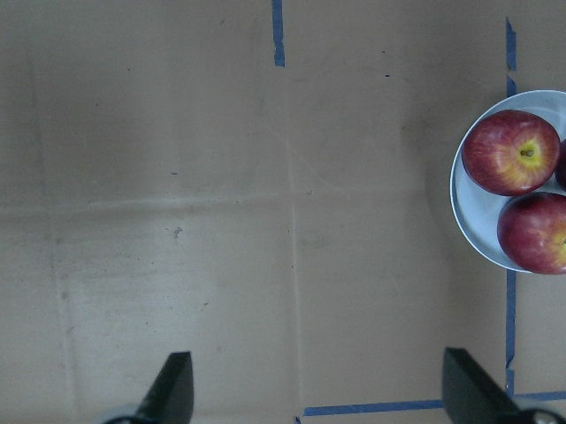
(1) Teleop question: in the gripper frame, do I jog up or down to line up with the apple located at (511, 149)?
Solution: Up
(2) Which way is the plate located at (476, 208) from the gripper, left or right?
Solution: Right
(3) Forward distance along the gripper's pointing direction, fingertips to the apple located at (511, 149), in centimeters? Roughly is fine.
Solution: 21 cm
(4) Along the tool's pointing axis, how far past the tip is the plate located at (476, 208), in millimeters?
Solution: 269 mm
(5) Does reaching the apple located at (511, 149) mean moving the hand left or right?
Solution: Right
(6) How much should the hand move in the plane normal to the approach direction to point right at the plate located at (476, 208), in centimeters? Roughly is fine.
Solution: Right by 18 cm, up by 4 cm
